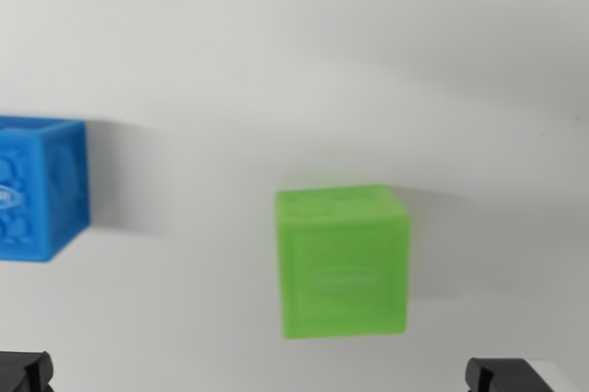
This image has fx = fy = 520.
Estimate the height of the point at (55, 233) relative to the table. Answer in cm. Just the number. 4.3
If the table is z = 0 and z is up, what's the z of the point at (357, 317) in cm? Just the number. 5.3
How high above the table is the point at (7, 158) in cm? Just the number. 5.0
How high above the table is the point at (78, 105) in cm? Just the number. 0.0
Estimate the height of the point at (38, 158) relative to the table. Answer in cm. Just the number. 5.0
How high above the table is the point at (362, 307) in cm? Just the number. 5.3
